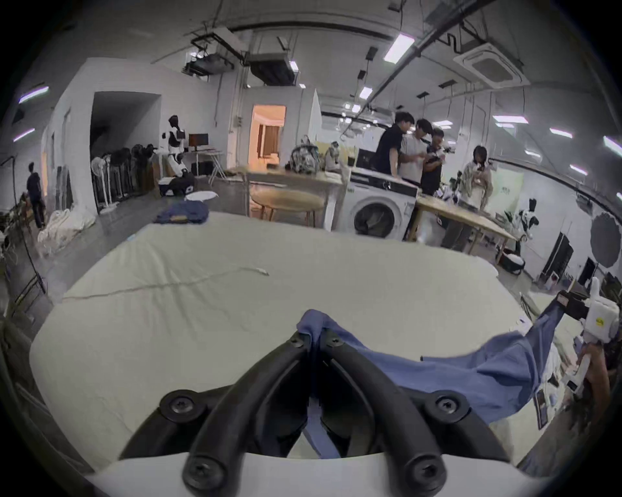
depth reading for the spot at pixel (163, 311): 0.3 m
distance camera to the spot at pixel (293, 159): 1.5 m
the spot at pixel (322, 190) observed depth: 1.5 m
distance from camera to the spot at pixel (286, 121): 5.0 m
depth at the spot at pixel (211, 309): 0.4 m
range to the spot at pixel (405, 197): 1.3 m
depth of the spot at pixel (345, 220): 1.5 m
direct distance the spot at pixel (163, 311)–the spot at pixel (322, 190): 1.4 m
